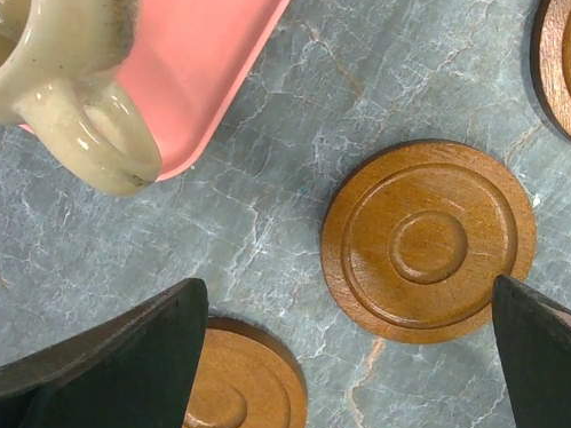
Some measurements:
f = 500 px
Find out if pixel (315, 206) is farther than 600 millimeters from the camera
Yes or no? no
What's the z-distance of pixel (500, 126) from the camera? approx. 230 millimeters
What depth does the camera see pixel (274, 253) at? approx. 260 millimeters
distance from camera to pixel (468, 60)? approx. 222 millimeters
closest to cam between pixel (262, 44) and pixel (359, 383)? pixel (262, 44)
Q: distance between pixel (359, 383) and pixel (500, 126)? approx. 163 millimeters
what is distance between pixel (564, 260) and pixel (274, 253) approx. 157 millimeters
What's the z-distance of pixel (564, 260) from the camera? approx. 249 millimeters
